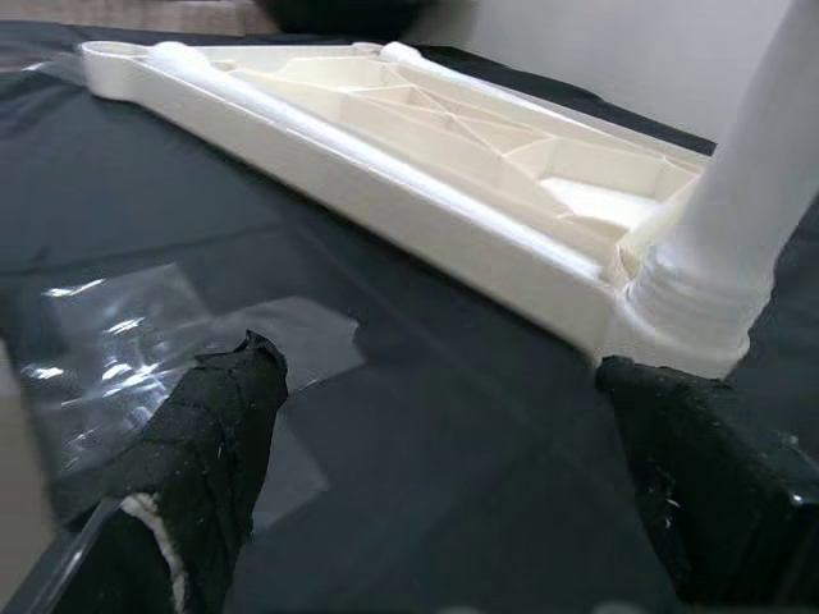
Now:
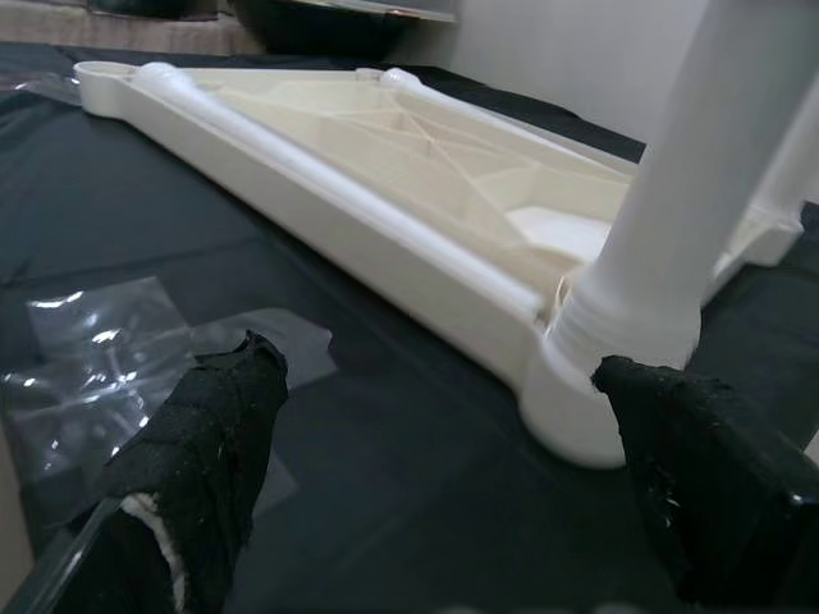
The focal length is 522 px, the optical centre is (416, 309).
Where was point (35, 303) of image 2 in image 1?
[53, 291]
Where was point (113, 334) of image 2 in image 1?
[134, 323]
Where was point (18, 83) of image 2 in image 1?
[30, 64]
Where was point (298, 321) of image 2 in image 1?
[323, 310]
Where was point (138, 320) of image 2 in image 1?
[159, 309]
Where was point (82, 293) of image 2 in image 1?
[102, 281]
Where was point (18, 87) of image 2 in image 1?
[31, 68]
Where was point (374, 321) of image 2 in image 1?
[400, 311]
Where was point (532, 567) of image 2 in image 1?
[575, 572]
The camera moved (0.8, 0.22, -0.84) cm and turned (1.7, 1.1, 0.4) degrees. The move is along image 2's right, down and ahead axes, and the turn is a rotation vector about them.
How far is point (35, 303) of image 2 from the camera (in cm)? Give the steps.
Same point in image 1: (53, 291)
Lens distortion: small
Corrected for the turn = (53, 291) rotated by (-1.7, -1.1, -0.4) degrees = (38, 309)
Shift in y = 309 − 303 = 6 px, too small to triangulate
Depth ≈ 21.3 cm
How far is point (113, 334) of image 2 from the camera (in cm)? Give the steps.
Same point in image 1: (134, 323)
Lens distortion: small
Corrected for the turn = (134, 323) rotated by (-1.7, -1.1, -0.4) degrees = (121, 341)
Shift in x = 121 − 113 = 8 px, too small to triangulate
Depth ≈ 20.6 cm
